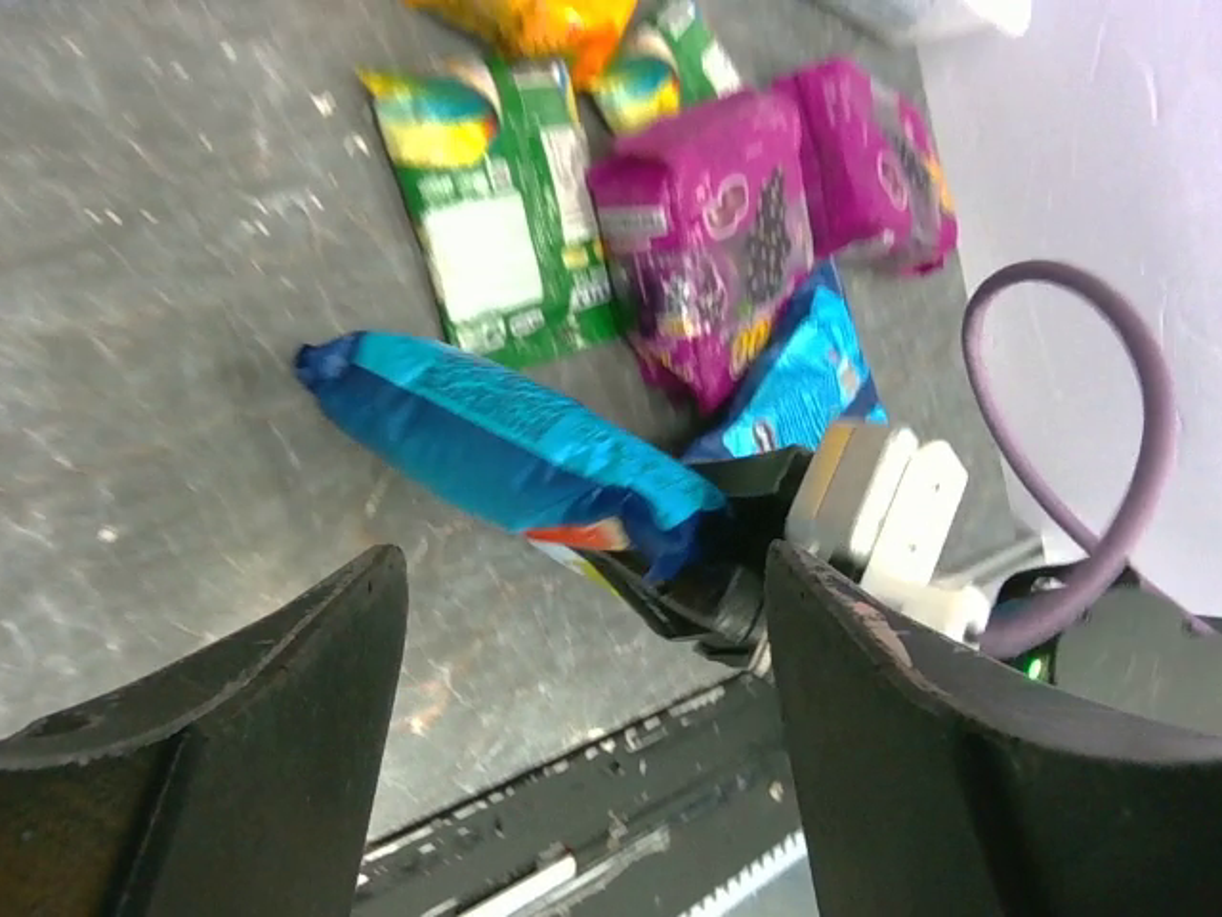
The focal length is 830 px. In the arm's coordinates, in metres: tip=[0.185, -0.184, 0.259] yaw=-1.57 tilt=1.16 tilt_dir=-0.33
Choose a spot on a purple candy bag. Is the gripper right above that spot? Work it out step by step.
Purple candy bag: at (695, 186)
Going straight down, the gripper lands at: (228, 587)
Error right in the picture ≈ 0.200 m
Error up in the picture ≈ 0.209 m
Picture right, in the arm's axes = (cos(yaw), sin(yaw)) = (cos(-1.57), sin(-1.57)) = (0.001, -1.000)
Picture up, in the arm's axes = (-sin(yaw), cos(yaw)) = (1.000, 0.001)
Move = error right × picture right + error up × picture up = 0.200 × (0.001, -1.000) + 0.209 × (1.000, 0.001) = (0.209, -0.200) m
New position = tip + move = (0.185, -0.184) + (0.209, -0.200) = (0.394, -0.384) m
Distance to move = √(0.209² + (-0.200)²) = 0.289 m
Lined up (within 0.02 m)? 0.289 ≥ 0.02, so no
